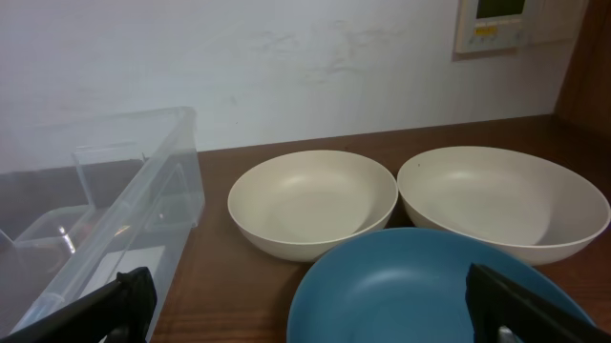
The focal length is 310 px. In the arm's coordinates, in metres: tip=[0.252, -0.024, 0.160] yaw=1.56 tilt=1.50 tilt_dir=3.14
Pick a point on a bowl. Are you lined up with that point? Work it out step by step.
Bowl: at (315, 198)
Where the gripper would land if lowered vertically: below the picture
Offset right in the picture ≈ 0.001 m
Offset up in the picture ≈ 0.299 m
Picture right, in the arm's axes = (cos(yaw), sin(yaw)) = (cos(1.56), sin(1.56)) = (0.011, 1.000)
Picture up, in the arm's axes = (-sin(yaw), cos(yaw)) = (-1.000, 0.011)
Move = offset right * picture right + offset up * picture up = 0.001 * (0.011, 1.000) + 0.299 * (-1.000, 0.011) = (-0.299, 0.004) m
Goal = tip + move = (0.252, -0.024) + (-0.299, 0.004) = (-0.047, -0.020) m
Distance to move = sqrt((-0.299)^2 + 0.004^2) = 0.299 m
Lined up (within 0.02 m)? 0.299 >= 0.02, so no
